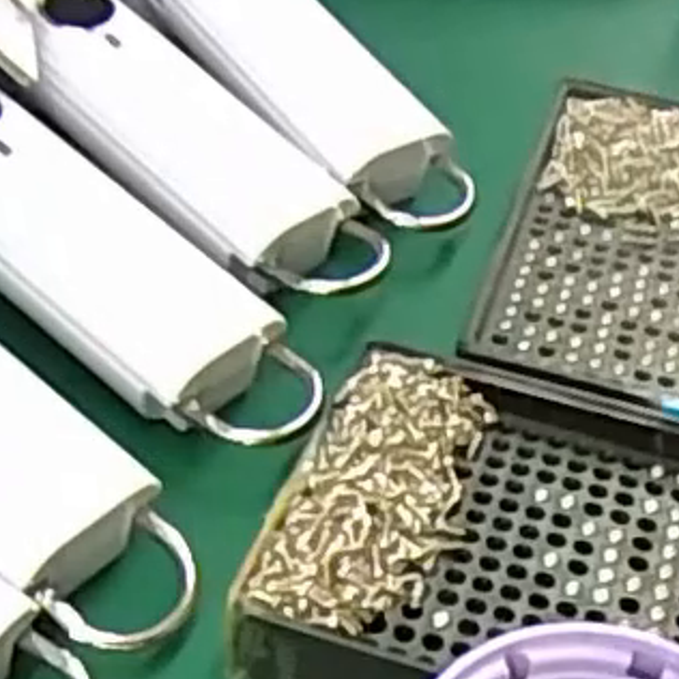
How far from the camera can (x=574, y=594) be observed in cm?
27.8

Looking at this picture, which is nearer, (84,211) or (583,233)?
(84,211)

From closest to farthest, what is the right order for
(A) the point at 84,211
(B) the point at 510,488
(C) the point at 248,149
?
(B) the point at 510,488 < (A) the point at 84,211 < (C) the point at 248,149

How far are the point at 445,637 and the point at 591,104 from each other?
20.1 cm

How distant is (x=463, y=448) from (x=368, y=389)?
2.6cm

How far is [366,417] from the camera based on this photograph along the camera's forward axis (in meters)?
0.30

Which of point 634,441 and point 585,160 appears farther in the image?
point 585,160

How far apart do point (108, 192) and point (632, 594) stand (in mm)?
164

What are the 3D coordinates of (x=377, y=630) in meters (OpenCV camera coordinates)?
(0.008, 0.058, 0.265)

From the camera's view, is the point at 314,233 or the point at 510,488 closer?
the point at 510,488

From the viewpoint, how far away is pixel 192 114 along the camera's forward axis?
1.249ft

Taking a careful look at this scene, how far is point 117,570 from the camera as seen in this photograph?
0.29 meters

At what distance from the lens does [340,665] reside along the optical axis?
256 millimetres

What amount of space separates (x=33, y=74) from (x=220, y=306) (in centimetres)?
8.8

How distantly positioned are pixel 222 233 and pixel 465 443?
0.303 ft

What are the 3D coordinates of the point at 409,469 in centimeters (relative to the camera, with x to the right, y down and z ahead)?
(1.5, 2.8, 29.3)

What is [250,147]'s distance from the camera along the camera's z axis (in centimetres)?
37.8

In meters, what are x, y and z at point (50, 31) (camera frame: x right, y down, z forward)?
(-0.080, -0.085, 0.378)

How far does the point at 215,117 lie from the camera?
382 mm

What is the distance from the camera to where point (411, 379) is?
309 millimetres

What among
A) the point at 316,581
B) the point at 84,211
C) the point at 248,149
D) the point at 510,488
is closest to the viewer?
the point at 316,581

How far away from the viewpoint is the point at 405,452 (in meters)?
0.29

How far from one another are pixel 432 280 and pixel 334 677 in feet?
0.50
